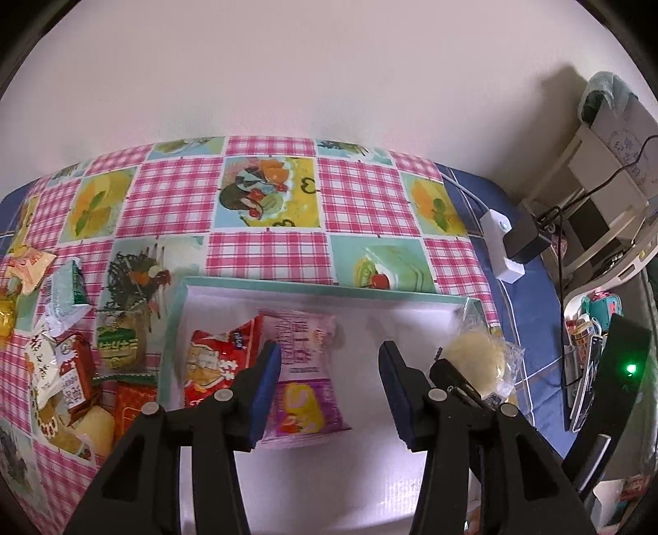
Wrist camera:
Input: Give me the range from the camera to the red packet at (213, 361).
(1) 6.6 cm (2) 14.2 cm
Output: 2
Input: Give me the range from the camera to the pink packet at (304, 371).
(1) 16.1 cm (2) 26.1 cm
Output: 1
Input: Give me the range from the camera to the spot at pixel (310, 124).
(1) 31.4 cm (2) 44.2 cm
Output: 1
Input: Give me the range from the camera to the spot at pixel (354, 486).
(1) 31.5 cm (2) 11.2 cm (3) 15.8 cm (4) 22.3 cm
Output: 3
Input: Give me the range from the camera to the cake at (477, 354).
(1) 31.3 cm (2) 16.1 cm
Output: 2
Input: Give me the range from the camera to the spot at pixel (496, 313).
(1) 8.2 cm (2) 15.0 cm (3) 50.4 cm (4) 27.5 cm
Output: 4
